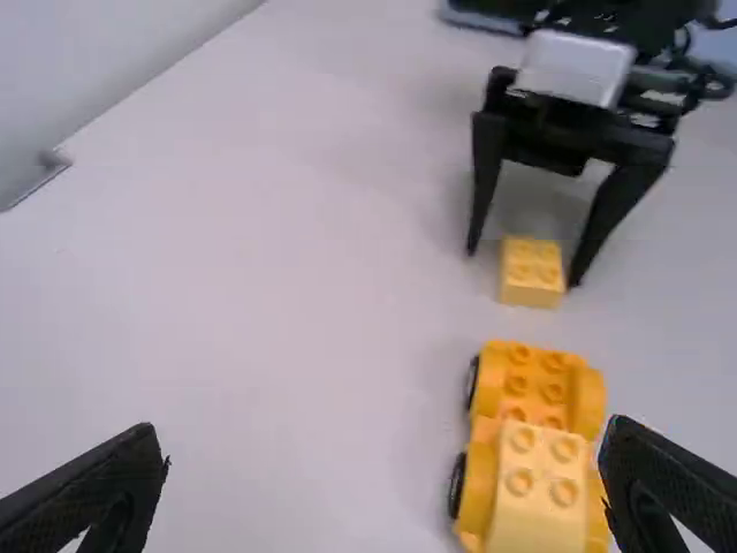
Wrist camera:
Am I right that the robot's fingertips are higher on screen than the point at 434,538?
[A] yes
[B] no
A
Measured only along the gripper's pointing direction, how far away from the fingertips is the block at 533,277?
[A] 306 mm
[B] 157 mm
B
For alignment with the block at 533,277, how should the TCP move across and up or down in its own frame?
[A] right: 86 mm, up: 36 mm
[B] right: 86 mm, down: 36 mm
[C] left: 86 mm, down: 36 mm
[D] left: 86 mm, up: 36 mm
B
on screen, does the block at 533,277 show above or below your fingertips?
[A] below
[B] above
B
